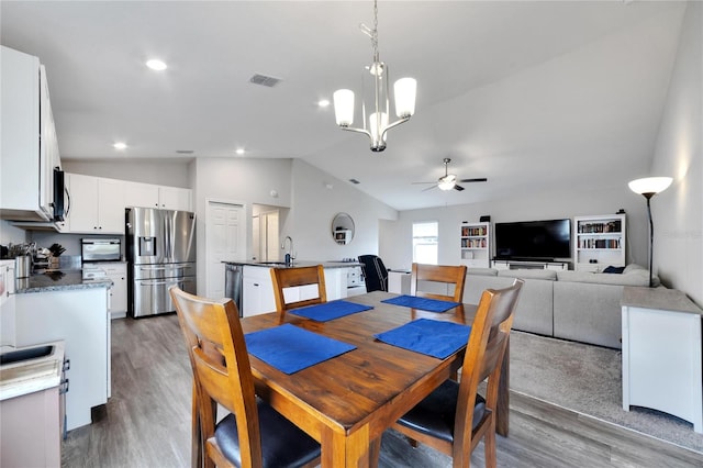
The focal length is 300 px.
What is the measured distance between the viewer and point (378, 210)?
855cm

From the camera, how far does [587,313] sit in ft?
10.7

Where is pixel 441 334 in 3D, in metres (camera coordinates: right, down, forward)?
(0.37, 0.42, 1.25)

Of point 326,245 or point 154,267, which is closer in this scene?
point 154,267

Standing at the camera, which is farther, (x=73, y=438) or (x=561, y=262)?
(x=561, y=262)

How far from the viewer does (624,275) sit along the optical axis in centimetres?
318

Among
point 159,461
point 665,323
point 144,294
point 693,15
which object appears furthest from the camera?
point 144,294

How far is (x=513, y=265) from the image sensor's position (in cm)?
696

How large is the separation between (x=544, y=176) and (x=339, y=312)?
6.10m

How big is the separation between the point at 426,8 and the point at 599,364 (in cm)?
338

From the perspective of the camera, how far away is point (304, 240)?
6.66m

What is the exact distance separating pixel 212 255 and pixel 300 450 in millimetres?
5117

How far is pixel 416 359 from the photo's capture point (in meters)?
1.01

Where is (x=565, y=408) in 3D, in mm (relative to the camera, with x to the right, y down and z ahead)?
(1485, 1210, 2088)

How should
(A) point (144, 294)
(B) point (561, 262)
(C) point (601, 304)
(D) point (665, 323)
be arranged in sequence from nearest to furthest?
(D) point (665, 323) < (C) point (601, 304) < (A) point (144, 294) < (B) point (561, 262)

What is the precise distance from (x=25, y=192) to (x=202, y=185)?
4048 mm

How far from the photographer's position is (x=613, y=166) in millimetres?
5379

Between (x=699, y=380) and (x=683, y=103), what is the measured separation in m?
2.48

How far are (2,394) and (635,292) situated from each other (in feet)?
12.5

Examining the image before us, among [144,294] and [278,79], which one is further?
[144,294]

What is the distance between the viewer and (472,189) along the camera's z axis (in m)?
7.05

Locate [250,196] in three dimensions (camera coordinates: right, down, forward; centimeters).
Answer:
(-201, -76, 602)

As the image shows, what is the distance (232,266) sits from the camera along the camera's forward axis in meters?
4.75
